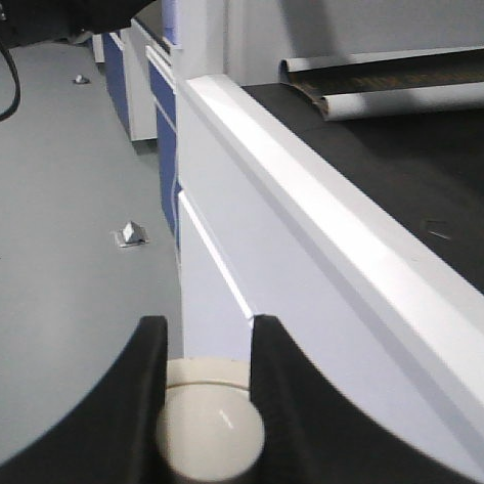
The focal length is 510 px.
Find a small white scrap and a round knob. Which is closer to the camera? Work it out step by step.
Small white scrap: at (130, 235), depth ~ 177.5 cm
Round knob: at (209, 430), depth ~ 7.3 cm
Depths: 7.3 < 177.5
Closer to the camera: round knob
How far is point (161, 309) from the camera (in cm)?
149.2
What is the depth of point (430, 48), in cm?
82.5
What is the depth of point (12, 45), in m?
0.288
